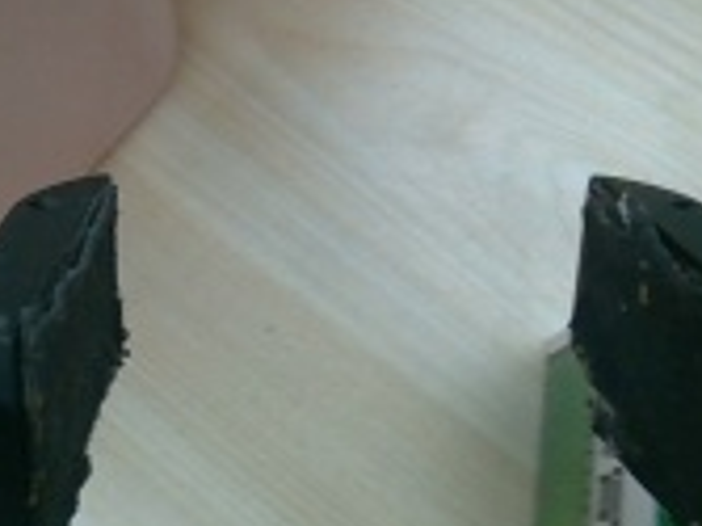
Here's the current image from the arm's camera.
### How far is point x=329, y=406 from me, looking through this camera? (in centimetres)
22.4 centimetres

### Work out how far point x=645, y=334 is from point x=342, y=490. (in centimetres)
14.1 centimetres

### What's the distance between point x=77, y=94 and point x=329, y=406? (in centimetres)
9.5 centimetres

